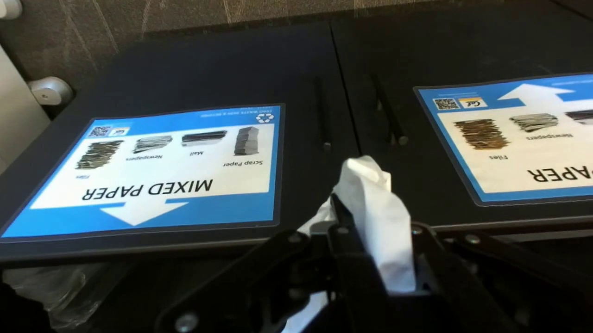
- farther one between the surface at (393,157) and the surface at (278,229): the surface at (393,157)
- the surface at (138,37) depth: 0.84 metres
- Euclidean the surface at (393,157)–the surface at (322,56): 0.30 metres
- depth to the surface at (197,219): 0.34 metres
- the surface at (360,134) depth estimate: 0.42 metres
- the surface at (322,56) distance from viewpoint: 0.61 metres
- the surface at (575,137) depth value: 0.38 metres
